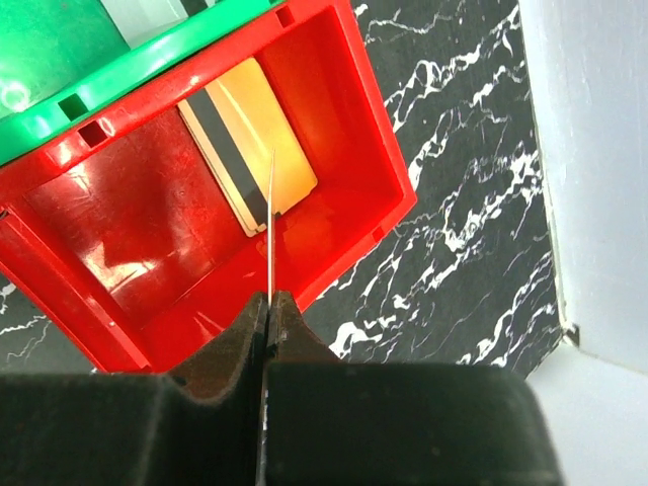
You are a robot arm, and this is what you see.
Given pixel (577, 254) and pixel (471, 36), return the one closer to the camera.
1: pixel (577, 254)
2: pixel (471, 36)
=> 2
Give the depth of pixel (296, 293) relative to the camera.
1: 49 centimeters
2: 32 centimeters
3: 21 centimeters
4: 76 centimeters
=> 3
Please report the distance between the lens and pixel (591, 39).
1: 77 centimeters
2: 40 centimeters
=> 2
